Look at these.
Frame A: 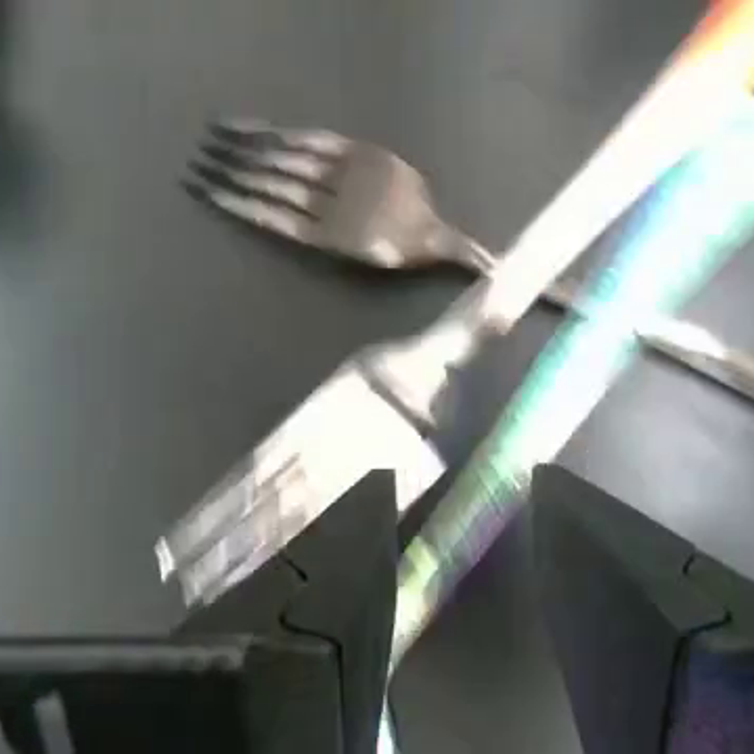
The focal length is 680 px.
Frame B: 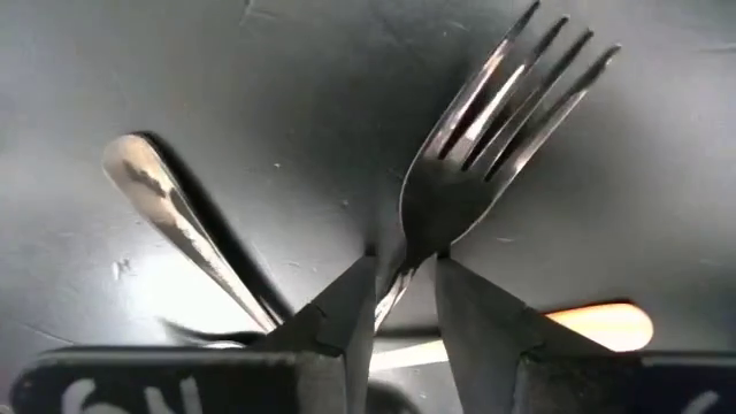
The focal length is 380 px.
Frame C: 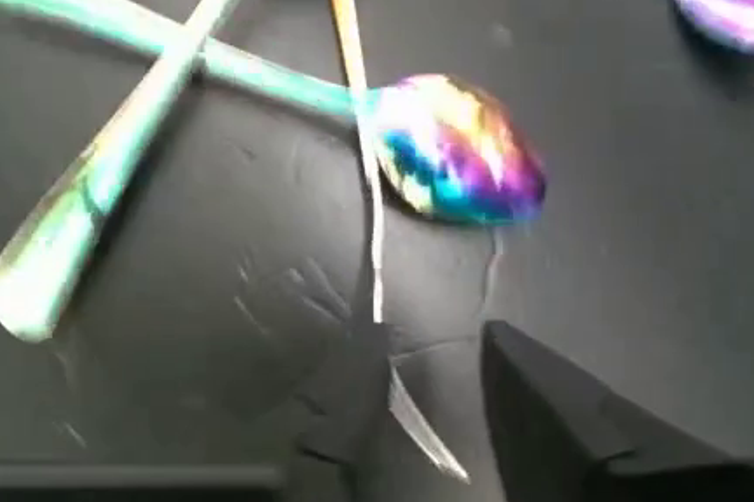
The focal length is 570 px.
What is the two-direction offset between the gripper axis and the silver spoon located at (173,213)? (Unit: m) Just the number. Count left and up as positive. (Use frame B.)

+0.068, +0.017

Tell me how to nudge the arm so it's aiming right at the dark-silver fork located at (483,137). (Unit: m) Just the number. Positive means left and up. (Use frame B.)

-0.015, +0.041

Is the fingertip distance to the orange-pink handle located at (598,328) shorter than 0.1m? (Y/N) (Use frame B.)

Y

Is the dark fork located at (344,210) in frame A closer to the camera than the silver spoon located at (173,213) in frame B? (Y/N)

N

